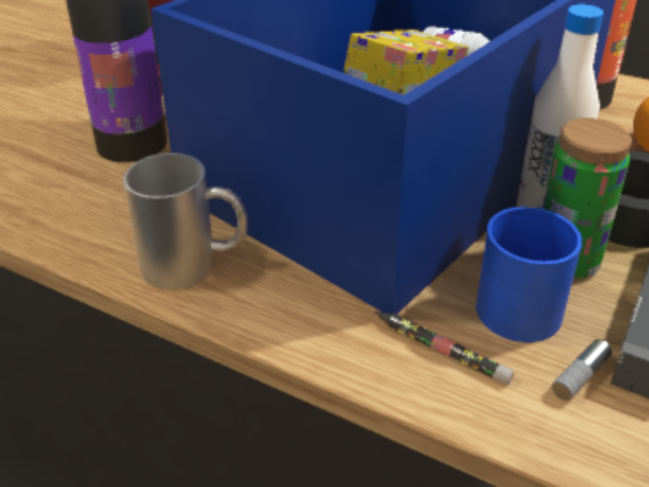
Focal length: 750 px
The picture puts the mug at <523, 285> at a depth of 62.8 cm.
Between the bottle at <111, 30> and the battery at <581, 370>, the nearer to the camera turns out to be the battery.
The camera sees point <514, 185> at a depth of 79.6 cm.
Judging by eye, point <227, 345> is 66.6 cm from the camera.
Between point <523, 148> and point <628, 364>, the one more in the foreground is point <628, 364>.
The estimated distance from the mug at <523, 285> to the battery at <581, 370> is 8.0 cm.
